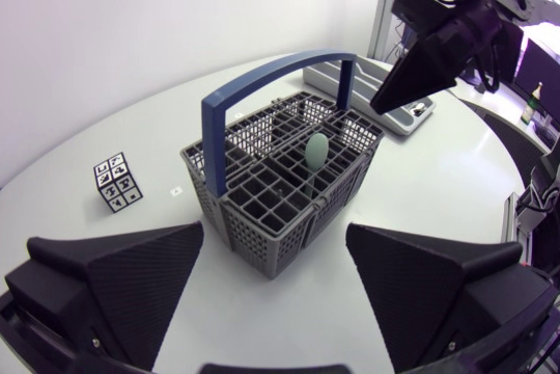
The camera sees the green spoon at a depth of 0.226 m.
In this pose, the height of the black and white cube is 0.061 m.
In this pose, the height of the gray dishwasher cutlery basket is 0.209 m.
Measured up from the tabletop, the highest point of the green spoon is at 0.147 m.
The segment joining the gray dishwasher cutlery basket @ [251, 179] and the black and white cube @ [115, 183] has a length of 0.224 m.
